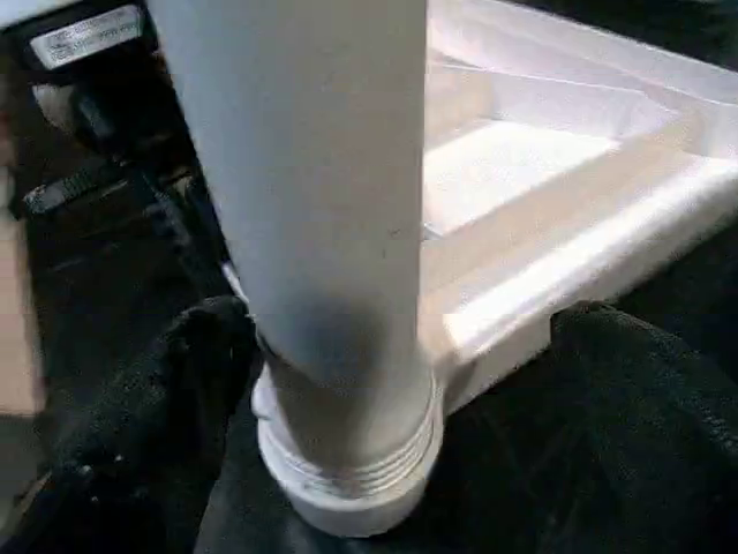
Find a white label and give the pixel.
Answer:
[85, 40]

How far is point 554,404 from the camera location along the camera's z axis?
0.700ft

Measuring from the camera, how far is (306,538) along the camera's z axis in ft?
0.556

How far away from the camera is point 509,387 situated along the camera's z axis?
0.718ft
